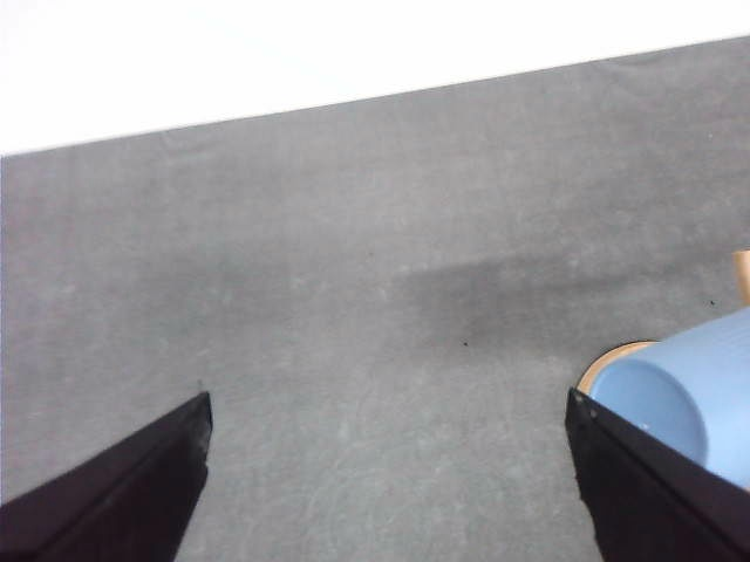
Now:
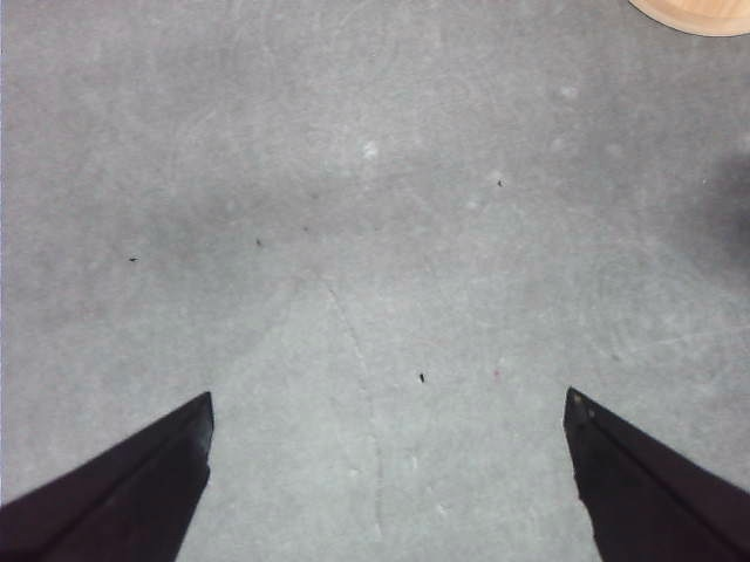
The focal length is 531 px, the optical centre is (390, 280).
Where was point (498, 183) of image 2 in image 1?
out of view
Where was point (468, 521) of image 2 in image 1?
out of view
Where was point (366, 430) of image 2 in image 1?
out of view
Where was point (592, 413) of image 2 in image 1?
on the gripper
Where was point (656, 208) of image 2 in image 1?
out of view
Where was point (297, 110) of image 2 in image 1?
out of view
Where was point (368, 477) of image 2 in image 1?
out of view
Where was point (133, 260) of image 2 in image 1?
out of view
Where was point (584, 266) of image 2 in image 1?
out of view
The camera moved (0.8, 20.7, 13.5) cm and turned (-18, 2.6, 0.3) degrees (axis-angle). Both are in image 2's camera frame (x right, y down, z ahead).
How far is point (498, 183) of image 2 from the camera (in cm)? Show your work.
Same point in image 1: out of view, so can't triangulate
Estimated depth: about 32.1 cm
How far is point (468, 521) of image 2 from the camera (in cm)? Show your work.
Same point in image 1: out of view, so can't triangulate
Estimated depth: about 30.4 cm
